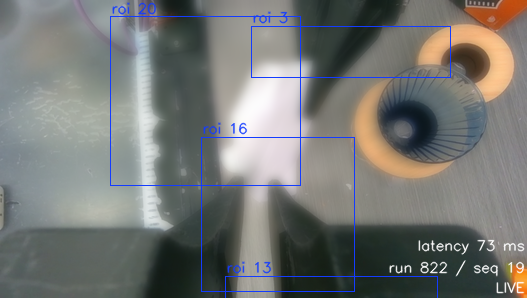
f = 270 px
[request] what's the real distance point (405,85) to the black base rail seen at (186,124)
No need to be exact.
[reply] 0.32 m
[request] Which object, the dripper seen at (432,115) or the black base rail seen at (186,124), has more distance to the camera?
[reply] The black base rail
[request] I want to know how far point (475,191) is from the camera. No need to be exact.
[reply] 0.37 m
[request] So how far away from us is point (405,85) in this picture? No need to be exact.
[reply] 0.28 m
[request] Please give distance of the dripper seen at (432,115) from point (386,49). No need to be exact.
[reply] 0.17 m
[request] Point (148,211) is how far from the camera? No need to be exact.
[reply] 0.43 m
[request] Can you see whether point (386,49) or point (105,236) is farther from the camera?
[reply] Point (386,49)
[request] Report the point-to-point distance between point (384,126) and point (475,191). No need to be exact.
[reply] 0.19 m
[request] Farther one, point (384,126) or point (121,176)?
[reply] Point (121,176)
